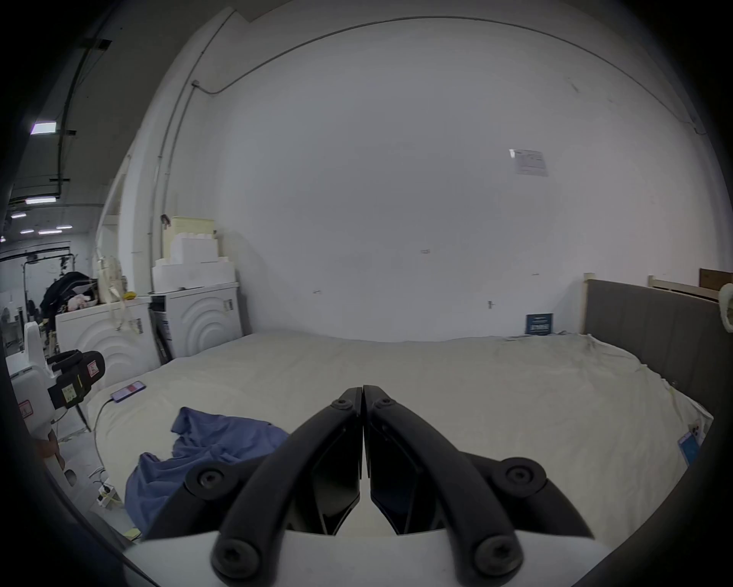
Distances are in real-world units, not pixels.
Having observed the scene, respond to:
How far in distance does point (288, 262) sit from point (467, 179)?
3.856ft

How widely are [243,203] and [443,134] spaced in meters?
1.455

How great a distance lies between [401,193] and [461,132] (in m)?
0.532

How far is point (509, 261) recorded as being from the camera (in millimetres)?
970

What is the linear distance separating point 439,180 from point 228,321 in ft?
5.065

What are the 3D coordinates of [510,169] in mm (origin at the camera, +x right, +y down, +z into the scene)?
(785, -683, 892)

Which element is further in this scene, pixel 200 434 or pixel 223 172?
pixel 223 172

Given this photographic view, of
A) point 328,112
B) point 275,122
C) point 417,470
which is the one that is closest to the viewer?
point 417,470

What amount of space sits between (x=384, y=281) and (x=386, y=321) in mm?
224

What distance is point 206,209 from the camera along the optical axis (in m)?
1.539

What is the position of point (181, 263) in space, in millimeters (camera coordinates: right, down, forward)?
(-1075, -174, 952)

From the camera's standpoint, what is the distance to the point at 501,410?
0.451 meters

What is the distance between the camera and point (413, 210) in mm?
1078

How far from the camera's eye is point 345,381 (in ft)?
2.339

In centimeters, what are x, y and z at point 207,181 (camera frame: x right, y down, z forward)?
(-150.9, -106.5, 151.0)

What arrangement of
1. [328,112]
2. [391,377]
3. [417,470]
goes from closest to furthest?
1. [417,470]
2. [391,377]
3. [328,112]

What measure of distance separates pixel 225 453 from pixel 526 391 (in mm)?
810

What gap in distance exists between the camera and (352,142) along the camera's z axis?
1.110 metres

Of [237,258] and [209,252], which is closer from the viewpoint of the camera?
[209,252]

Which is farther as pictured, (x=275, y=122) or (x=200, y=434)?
(x=275, y=122)

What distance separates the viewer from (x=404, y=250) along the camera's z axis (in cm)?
111.8

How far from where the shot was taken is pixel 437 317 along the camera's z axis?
1.112 meters

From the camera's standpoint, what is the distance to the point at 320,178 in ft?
3.929
